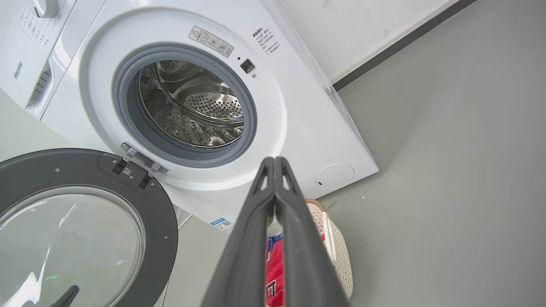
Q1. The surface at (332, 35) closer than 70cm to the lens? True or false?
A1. false

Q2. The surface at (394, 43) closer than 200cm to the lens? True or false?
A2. true

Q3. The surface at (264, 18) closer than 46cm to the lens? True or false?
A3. true

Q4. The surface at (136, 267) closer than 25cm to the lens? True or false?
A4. false

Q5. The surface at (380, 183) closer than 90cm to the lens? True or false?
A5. true

